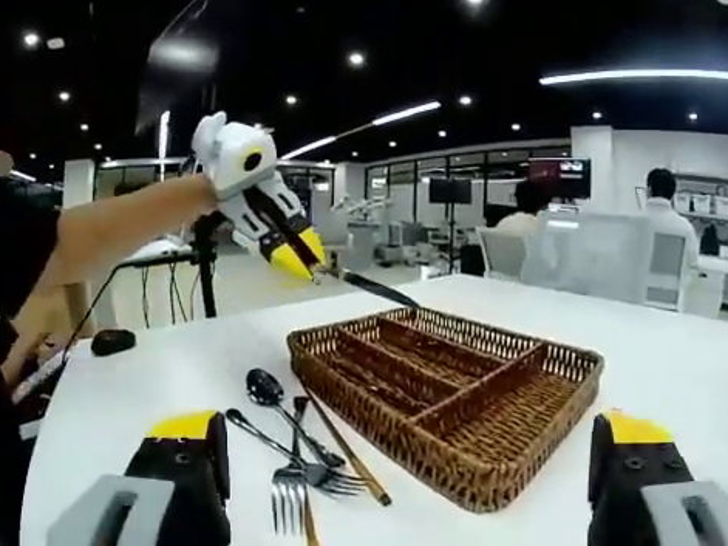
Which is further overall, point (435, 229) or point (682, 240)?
point (435, 229)

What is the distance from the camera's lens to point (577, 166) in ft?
7.867

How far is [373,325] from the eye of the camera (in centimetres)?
53.4

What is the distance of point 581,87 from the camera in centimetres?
305.1

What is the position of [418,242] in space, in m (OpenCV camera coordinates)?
(0.934, -0.539, 5.596)

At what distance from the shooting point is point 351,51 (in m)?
3.156

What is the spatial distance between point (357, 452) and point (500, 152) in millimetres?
5918

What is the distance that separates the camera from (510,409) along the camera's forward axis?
0.310 metres

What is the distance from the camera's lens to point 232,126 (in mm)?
291

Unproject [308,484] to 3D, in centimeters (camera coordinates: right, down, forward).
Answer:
(-5.3, 17.8, 23.2)

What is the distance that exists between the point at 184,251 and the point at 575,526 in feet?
2.714

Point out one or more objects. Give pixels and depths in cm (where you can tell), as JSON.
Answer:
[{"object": "white round table", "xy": [697, 376]}, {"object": "spoon", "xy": [265, 387], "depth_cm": 36.7}, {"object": "knife", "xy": [376, 288]}, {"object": "tray", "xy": [513, 478], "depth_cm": 18.1}]

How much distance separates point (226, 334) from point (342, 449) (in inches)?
15.30

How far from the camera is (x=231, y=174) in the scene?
0.970ft

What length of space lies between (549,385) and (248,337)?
50.0 centimetres

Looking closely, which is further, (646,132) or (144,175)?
(144,175)

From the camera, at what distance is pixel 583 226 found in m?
0.881

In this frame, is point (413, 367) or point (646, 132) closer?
point (413, 367)
